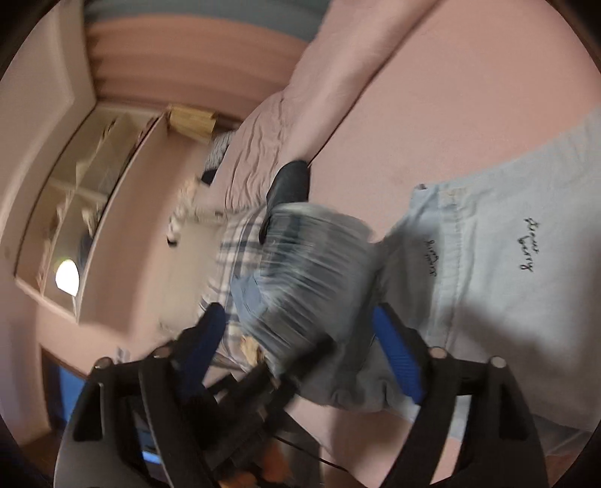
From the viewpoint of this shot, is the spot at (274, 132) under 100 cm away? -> Yep.
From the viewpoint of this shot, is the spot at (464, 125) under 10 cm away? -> Nope.
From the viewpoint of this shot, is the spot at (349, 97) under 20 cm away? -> Nope.
